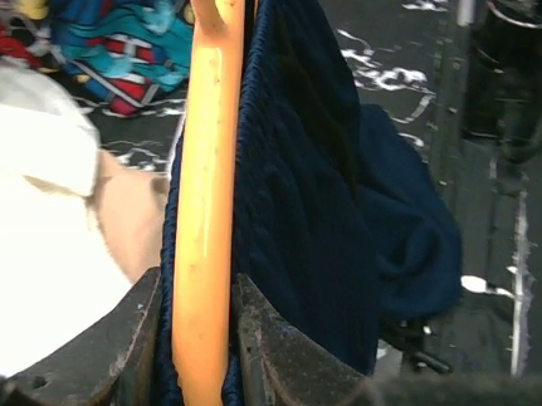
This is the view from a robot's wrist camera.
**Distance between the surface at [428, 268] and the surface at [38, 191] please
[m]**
0.316 m

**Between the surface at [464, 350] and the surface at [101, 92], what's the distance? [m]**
0.388 m

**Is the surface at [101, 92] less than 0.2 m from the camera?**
Nope

